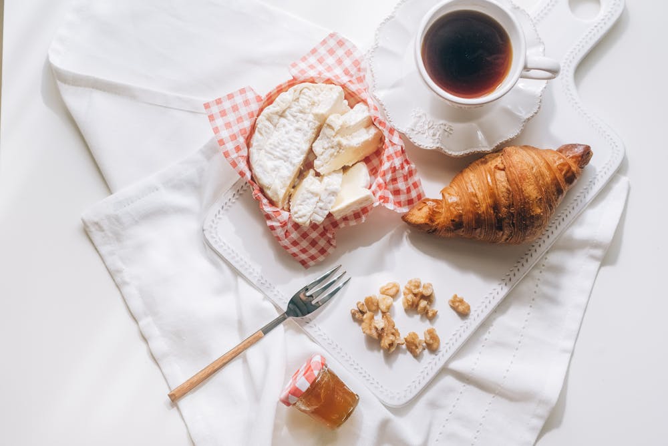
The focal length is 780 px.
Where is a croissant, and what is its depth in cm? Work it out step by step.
Pixel: (504, 195)
Opposite edges: (415, 227), (590, 157)
Apparent span = sqrt((590 - 415)**2 + (227 - 157)**2) = 188 px
Physical span ~ 13.7 cm
Depth = focal length * physical span / apparent span = 780 * 13.7 / 188 = 56.8 cm
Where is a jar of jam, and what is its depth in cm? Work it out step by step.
Pixel: (320, 393)
Opposite edges: (294, 374), (349, 415)
Apparent span = sqrt((349 - 294)**2 + (415 - 374)**2) = 69 px
Physical span ~ 5.0 cm
Depth = focal length * physical span / apparent span = 780 * 5.0 / 69 = 56.5 cm
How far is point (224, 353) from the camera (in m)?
0.583
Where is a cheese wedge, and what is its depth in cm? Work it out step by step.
Pixel: (290, 136)
Opposite edges: (260, 187), (320, 84)
Apparent span = sqrt((320 - 260)**2 + (187 - 84)**2) = 119 px
Physical span ~ 8.6 cm
Depth = focal length * physical span / apparent span = 780 * 8.6 / 119 = 56.4 cm
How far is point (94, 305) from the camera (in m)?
0.591
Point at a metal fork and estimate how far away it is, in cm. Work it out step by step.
Pixel: (294, 309)
Opposite edges: (170, 398), (345, 272)
Apparent span = sqrt((345 - 170)**2 + (398 - 272)**2) = 216 px
Physical span ~ 16.1 cm
Depth = focal length * physical span / apparent span = 780 * 16.1 / 216 = 58.1 cm
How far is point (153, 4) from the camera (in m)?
0.606
